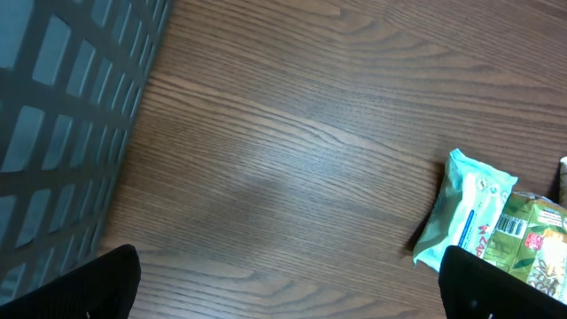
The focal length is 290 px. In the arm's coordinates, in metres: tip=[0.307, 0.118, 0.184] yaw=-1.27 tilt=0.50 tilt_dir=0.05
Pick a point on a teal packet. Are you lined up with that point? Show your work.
Teal packet: at (477, 185)
Spot straight below the gripper: (258, 198)
Offset right in the picture ≈ 0.214 m
Offset up in the picture ≈ 0.014 m
Picture right, in the arm's axes = (cos(yaw), sin(yaw)) = (cos(-1.27), sin(-1.27)) = (0.296, -0.955)
Picture up, in the arm's axes = (-sin(yaw), cos(yaw)) = (0.955, 0.296)
Move = offset right × picture right + offset up × picture up = 0.214 × (0.296, -0.955) + 0.014 × (0.955, 0.296) = (0.077, -0.200) m
New position = tip + move = (0.307, 0.118) + (0.077, -0.200) = (0.384, -0.082) m
Length of the move = √(0.077² + (-0.200)²) = 0.214 m
Lined up (within 0.02 m)? 0.214 ≥ 0.02, so no
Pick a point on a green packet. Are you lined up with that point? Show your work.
Green packet: at (526, 248)
Spot straight below the gripper: (258, 198)
Offset right in the picture ≈ 0.273 m
Offset up in the picture ≈ -0.050 m
Picture right, in the arm's axes = (cos(yaw), sin(yaw)) = (cos(-1.27), sin(-1.27)) = (0.296, -0.955)
Picture up, in the arm's axes = (-sin(yaw), cos(yaw)) = (0.955, 0.296)
Move = offset right × picture right + offset up × picture up = 0.273 × (0.296, -0.955) + (-0.050) × (0.955, 0.296) = (0.033, -0.276) m
New position = tip + move = (0.307, 0.118) + (0.033, -0.276) = (0.340, -0.158) m
Length of the move = √(0.033² + (-0.276)²) = 0.278 m
Lined up (within 0.02 m)? 0.278 ≥ 0.02, so no
